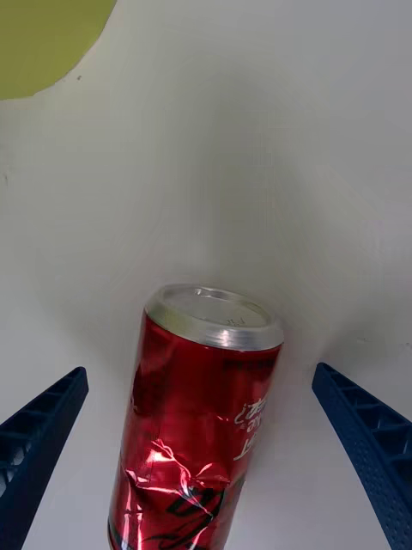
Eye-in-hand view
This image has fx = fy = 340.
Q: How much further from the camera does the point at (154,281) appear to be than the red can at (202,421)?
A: 2.2 inches
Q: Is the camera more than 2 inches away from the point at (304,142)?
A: yes
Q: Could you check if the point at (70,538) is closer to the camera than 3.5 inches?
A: no
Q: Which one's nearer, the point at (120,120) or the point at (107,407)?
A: the point at (120,120)
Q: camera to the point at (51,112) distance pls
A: 6.9 inches
